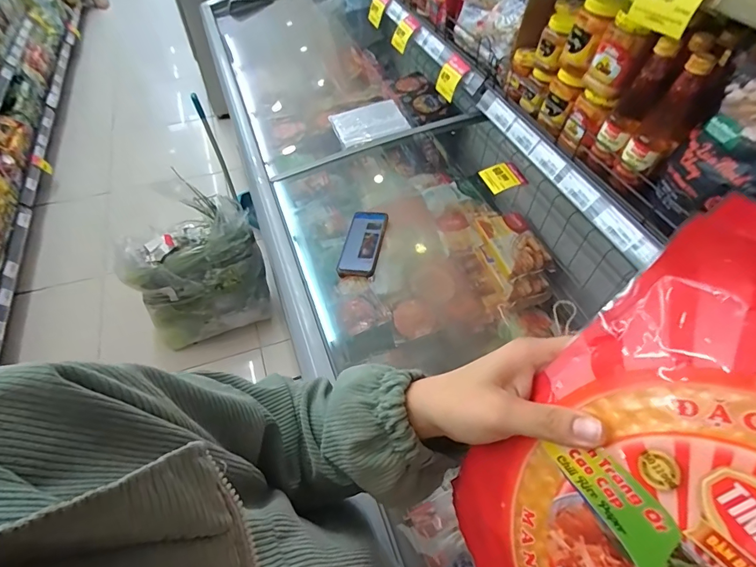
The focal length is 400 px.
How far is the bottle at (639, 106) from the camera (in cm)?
65.1
